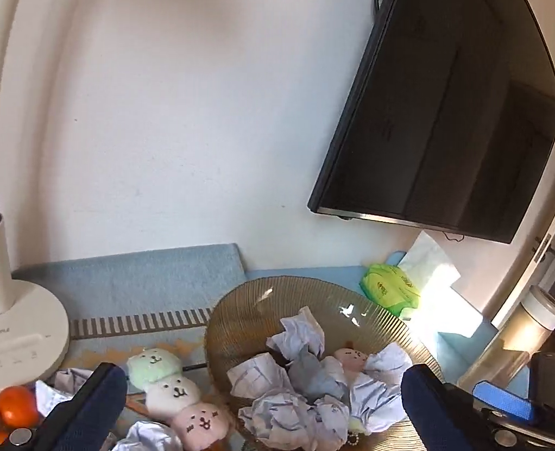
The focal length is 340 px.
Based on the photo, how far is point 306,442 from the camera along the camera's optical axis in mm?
238

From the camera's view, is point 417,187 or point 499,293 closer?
point 417,187

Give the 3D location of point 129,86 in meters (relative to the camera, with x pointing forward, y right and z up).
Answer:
(0.308, -0.152, 0.152)

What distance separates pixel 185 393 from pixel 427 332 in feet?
1.465

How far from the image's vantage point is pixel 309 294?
1.348 feet

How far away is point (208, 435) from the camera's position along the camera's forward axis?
230 mm

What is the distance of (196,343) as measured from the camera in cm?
35.4

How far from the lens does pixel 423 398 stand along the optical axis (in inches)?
3.31

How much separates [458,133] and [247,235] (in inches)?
14.86

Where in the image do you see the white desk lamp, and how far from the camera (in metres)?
(0, 341), 0.225 metres

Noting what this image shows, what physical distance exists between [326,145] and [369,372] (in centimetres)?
31.9

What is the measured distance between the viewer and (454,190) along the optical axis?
54.9 centimetres

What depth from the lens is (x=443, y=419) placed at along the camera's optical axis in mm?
71

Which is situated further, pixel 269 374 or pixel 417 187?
pixel 417 187

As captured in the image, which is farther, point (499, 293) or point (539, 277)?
point (499, 293)

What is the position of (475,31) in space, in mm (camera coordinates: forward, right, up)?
(373, 295, 301)

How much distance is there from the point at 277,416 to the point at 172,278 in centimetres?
24.6

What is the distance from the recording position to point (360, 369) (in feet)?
1.126
